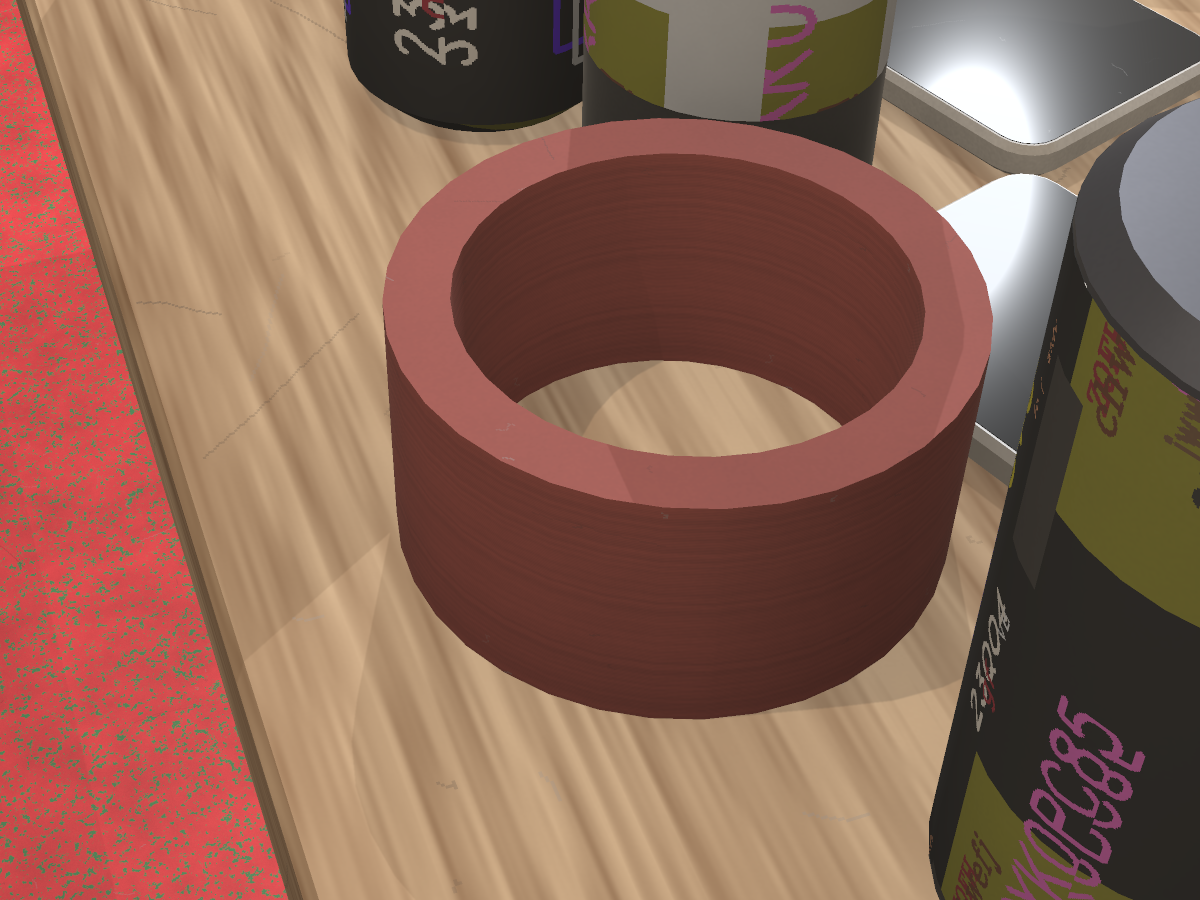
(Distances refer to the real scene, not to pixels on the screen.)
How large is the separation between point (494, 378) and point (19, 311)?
1424mm

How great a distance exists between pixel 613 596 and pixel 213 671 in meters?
1.158

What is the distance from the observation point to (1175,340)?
7.80 inches

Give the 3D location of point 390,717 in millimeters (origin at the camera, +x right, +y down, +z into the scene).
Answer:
(-33, 43, 312)

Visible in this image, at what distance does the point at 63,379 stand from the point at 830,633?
1.410 m

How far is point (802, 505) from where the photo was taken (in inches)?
11.15

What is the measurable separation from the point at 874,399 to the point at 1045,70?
12.6 centimetres

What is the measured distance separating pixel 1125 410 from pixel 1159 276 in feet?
0.047

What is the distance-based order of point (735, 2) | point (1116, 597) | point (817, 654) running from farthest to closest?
1. point (735, 2)
2. point (817, 654)
3. point (1116, 597)

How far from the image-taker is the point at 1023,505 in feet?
0.771

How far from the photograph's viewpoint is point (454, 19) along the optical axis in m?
0.403

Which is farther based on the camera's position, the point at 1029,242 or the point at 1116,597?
the point at 1029,242

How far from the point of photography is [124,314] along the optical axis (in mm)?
384

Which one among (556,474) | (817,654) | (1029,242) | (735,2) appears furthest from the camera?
(1029,242)

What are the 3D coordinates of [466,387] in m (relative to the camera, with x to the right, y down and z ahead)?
(-0.020, -0.009, 0.297)

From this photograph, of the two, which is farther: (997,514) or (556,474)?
(997,514)

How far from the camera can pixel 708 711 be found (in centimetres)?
31.2

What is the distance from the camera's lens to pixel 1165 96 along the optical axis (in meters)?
0.436

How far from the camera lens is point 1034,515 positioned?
23.1 cm

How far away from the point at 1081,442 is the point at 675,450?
0.148 metres

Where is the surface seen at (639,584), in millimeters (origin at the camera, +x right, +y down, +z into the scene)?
(6, 20, 292)

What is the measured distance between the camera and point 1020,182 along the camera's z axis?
1.333 ft
